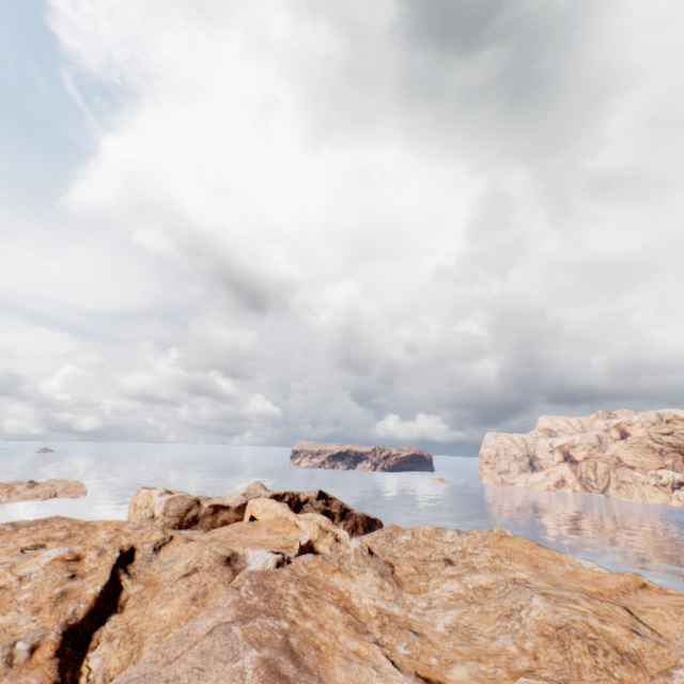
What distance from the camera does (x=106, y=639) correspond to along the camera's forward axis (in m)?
22.4

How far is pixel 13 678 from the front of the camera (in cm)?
1767

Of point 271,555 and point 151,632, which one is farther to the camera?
point 271,555

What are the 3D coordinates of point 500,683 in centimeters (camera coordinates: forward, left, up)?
(1727, -801, -1724)

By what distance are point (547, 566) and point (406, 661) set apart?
20897 millimetres

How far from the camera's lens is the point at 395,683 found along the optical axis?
17.0 metres

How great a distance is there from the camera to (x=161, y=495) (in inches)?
2410

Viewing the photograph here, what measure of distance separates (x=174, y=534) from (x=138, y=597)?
443 inches

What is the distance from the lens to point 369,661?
60.4 feet

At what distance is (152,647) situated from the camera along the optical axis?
2167 cm

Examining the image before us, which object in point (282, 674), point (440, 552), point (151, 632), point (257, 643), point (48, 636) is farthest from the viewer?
point (440, 552)

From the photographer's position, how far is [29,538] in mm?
43875

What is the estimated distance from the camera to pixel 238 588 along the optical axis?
2367 centimetres

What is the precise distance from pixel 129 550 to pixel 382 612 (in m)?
25.6

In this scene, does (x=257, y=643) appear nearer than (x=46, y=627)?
Yes

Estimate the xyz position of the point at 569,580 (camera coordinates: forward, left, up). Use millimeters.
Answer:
(30156, -20026, -21062)

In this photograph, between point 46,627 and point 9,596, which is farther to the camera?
point 9,596

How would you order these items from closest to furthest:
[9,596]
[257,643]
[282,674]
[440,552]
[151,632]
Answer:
1. [282,674]
2. [257,643]
3. [151,632]
4. [9,596]
5. [440,552]

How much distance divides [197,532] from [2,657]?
30.7 meters

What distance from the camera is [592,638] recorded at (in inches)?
725

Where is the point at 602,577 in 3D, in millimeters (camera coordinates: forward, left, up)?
(30938, -23542, -21318)

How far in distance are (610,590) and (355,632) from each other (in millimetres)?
23514

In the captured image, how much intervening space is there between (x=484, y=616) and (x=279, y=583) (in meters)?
14.4
